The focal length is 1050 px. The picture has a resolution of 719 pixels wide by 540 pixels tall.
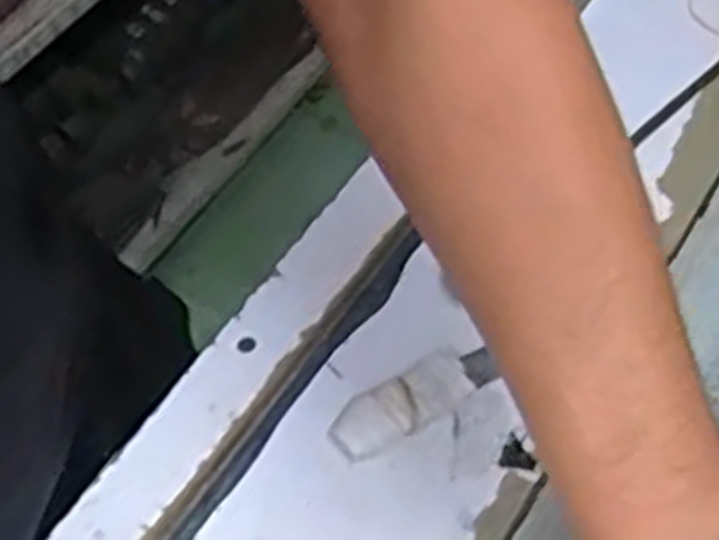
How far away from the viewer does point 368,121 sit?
1.137 ft

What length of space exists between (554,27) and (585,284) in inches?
3.11

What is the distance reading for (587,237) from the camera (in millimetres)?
311

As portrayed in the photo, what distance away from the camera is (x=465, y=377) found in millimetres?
485

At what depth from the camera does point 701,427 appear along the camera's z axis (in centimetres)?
31.2

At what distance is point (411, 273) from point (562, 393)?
0.210 m

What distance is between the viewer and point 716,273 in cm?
47.5

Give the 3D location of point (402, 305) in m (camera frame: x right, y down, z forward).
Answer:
(0.021, 0.017, 0.507)

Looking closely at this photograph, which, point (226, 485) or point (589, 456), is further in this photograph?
point (226, 485)

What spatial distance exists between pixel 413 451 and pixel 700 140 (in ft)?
0.802

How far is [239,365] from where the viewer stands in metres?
0.481

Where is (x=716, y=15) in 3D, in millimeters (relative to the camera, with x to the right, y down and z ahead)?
(223, -160, 628)

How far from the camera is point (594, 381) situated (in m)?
0.308

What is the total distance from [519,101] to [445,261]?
6.3cm

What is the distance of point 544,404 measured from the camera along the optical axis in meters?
0.318

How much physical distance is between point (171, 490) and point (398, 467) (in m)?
0.095

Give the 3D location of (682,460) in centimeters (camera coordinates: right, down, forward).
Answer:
(9.6, 5.7, 30.4)

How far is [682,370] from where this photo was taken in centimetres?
31.7

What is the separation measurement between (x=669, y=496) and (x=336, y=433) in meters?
0.194
